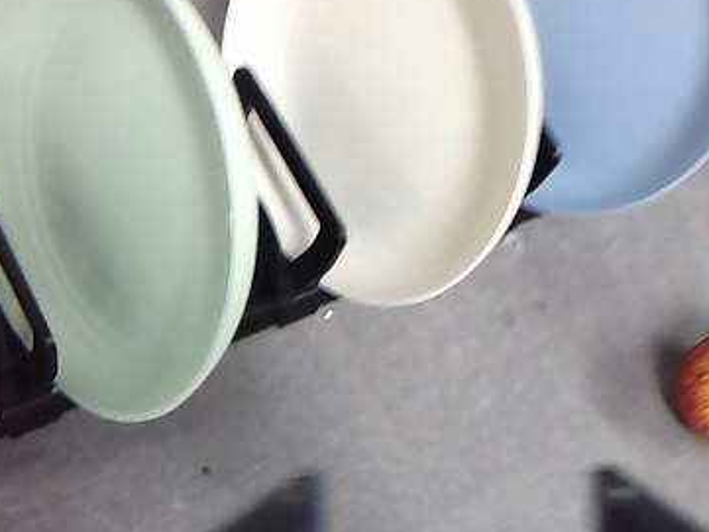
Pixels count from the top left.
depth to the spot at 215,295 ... 35.4 cm
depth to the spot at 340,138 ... 48.1 cm
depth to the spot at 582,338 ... 53.5 cm
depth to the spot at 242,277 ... 34.0 cm
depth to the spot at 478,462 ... 48.0 cm
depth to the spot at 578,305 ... 54.5 cm
